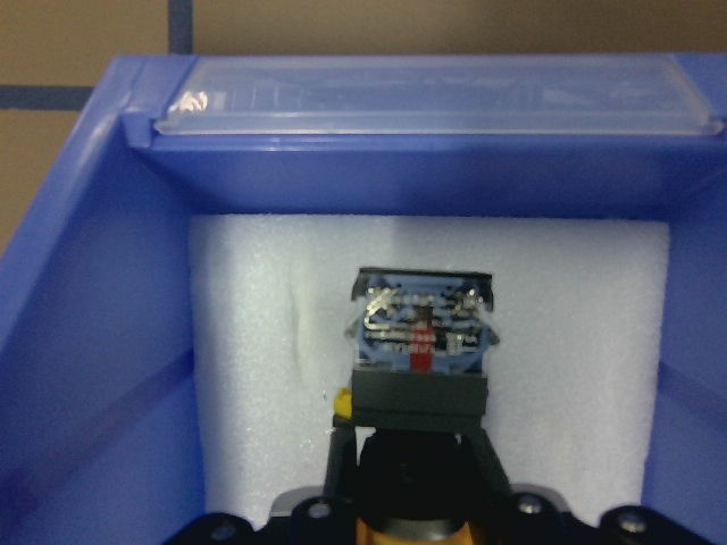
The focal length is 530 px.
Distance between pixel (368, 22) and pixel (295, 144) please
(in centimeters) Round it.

8 centimeters.

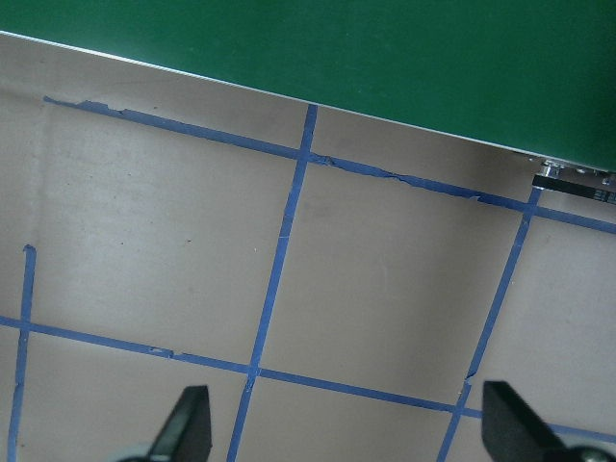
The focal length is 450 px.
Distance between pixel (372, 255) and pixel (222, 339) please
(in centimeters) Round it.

18 centimeters.

